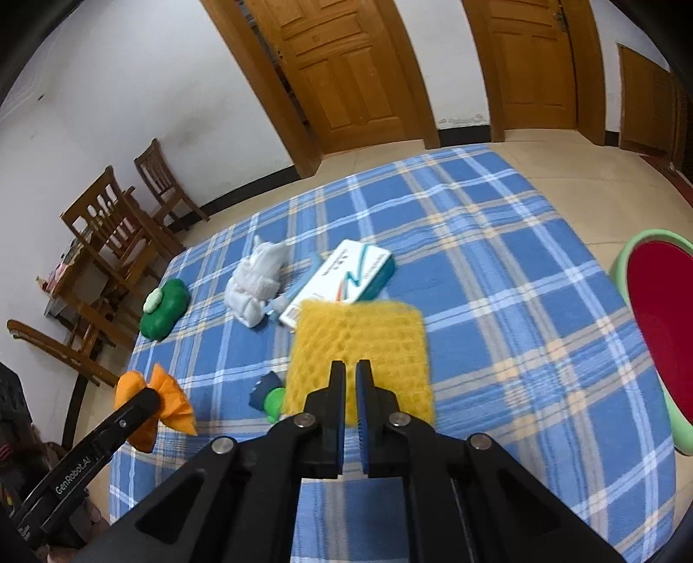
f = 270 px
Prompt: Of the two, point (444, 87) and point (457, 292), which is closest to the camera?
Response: point (457, 292)

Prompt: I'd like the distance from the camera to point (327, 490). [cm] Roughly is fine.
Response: about 13 centimeters

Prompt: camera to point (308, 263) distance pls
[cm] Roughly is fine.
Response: about 26 centimeters

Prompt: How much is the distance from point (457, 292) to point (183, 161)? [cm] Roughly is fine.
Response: about 230 centimeters

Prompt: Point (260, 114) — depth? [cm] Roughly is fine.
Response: about 135 centimeters

